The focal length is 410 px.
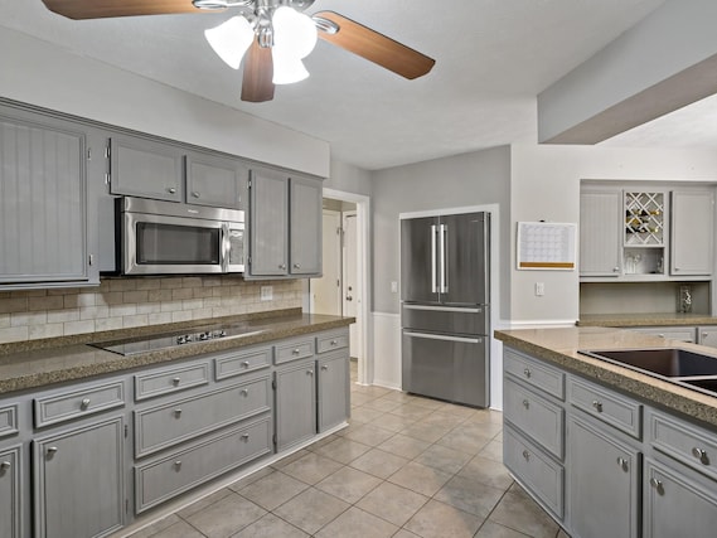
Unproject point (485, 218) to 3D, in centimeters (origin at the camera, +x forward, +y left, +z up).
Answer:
(386, -120, 48)

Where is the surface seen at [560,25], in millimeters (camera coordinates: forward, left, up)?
(1882, -932, 1124)

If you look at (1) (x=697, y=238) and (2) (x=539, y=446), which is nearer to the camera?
(2) (x=539, y=446)

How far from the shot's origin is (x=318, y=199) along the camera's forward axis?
3.66 meters

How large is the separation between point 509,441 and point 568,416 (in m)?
0.72

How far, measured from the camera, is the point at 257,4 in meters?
1.37

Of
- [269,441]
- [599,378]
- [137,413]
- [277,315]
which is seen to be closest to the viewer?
[599,378]

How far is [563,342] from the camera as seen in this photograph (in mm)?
2275

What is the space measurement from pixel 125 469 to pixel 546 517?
222 cm

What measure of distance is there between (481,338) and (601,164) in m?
1.99

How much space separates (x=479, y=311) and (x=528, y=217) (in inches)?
38.7

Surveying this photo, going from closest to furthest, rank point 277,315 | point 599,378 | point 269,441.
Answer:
point 599,378 → point 269,441 → point 277,315

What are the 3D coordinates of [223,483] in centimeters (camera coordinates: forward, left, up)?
(256, 84, -133)

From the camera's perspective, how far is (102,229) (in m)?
2.30

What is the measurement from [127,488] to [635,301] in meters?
4.77

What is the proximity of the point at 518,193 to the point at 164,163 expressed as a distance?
9.59 feet

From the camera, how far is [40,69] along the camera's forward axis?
2.02 m

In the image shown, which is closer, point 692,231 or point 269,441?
point 269,441

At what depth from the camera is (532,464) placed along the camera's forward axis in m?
2.28

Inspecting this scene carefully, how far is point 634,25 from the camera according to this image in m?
1.87

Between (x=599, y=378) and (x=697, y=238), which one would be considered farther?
(x=697, y=238)

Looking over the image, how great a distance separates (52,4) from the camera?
1235mm

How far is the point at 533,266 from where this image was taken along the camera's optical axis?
373cm
